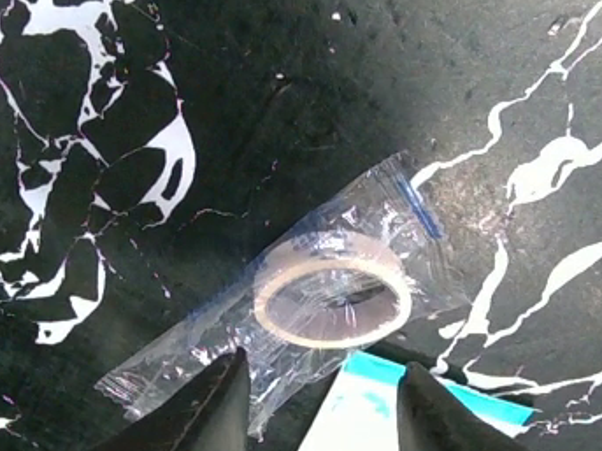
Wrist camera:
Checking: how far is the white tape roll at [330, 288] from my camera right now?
Close to 165 mm.

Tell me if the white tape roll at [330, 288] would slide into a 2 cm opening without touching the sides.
No

